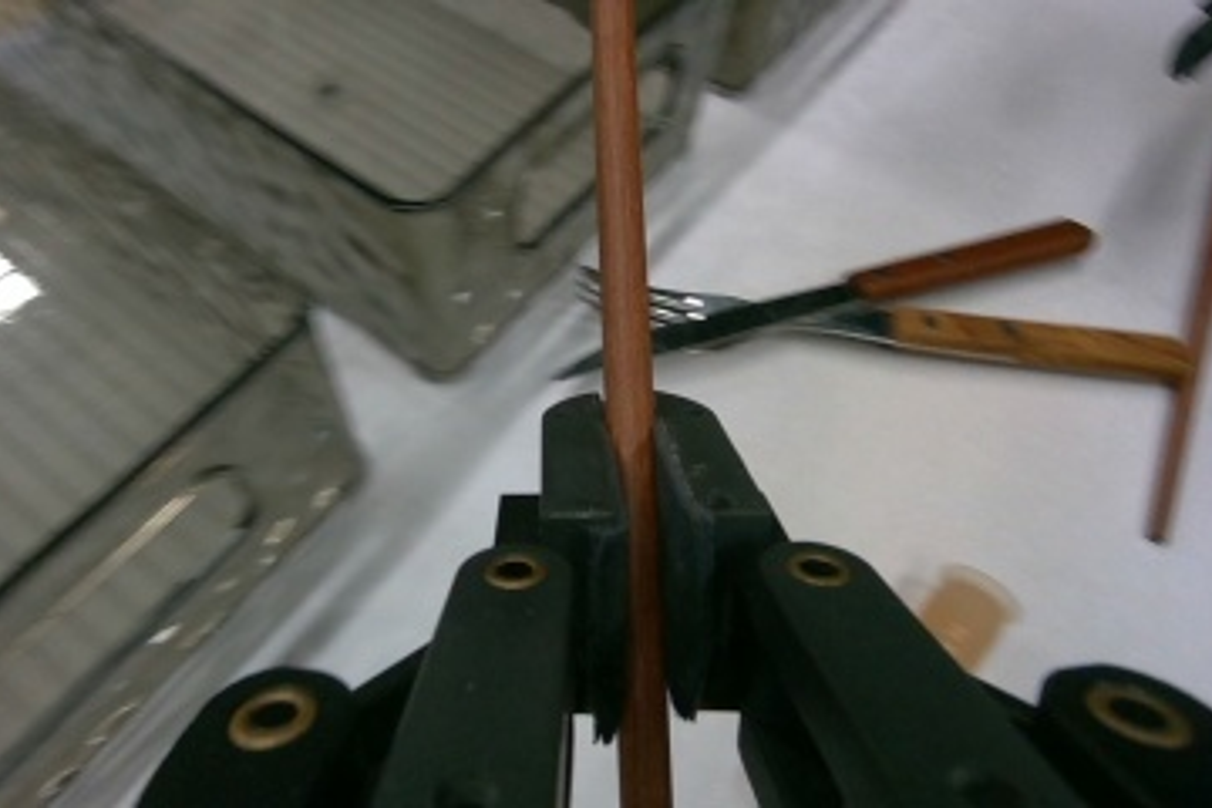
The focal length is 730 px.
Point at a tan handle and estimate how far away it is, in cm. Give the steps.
Pixel: (1045, 345)
Endpoints: (895, 328), (1189, 361)
Span in the image = √((1189 - 895)² + (361 - 328)²) = 296 px
True span ≈ 9.8 cm
Distance from the camera = focal length · true span / span in the image = 730 · 9.8 / 296 = 24.2 cm
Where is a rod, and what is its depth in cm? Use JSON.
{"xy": [644, 745], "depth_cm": 8.6}
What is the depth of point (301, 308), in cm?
14.9
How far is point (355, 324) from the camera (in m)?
0.24
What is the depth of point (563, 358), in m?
0.24
